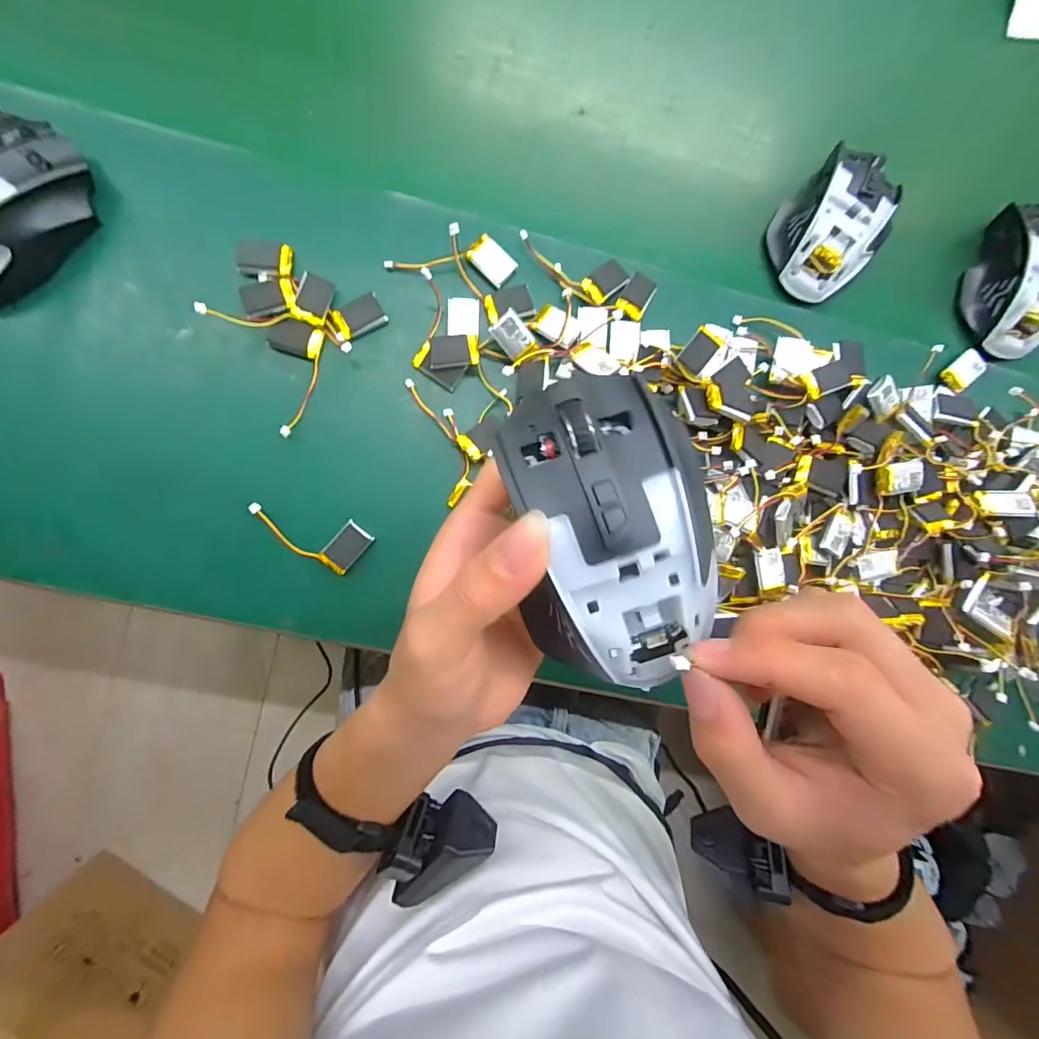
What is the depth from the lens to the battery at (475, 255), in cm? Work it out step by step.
Edge pixels: (383, 261), (506, 282)
Real size parallel to the image plane ≈ 8.3 cm
Size in the image = √((506 − 383)² + (282 − 261)²) = 125 px
Focal length ≈ 480 px
Distance = focal length × real size / size in the image = 480 × 8.3 / 125 = 31.9 cm
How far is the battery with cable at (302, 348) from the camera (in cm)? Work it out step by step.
Edge pixels: (300, 320), (281, 436)
Real size parallel to the image plane ≈ 7.5 cm
Size in the image = √((300 − 281)² + (436 − 320)²) = 118 px
Distance = focal length × real size / size in the image = 480 × 7.5 / 118 = 30.5 cm
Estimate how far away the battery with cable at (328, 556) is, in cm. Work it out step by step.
Edge pixels: (253, 502), (361, 557)
Real size parallel to the image plane ≈ 7.7 cm
Size in the image = √((361 − 253)² + (557 − 502)²) = 121 px
Distance = focal length × real size / size in the image = 480 × 7.7 / 121 = 30.5 cm
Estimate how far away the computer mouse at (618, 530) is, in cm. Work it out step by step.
Edge pixels: (583, 373), (638, 690)
Real size parallel to the image plane ≈ 11.1 cm
Size in the image = √((638 − 583)² + (690 − 373)²) = 322 px
Distance = focal length × real size / size in the image = 480 × 11.1 / 322 = 16.5 cm
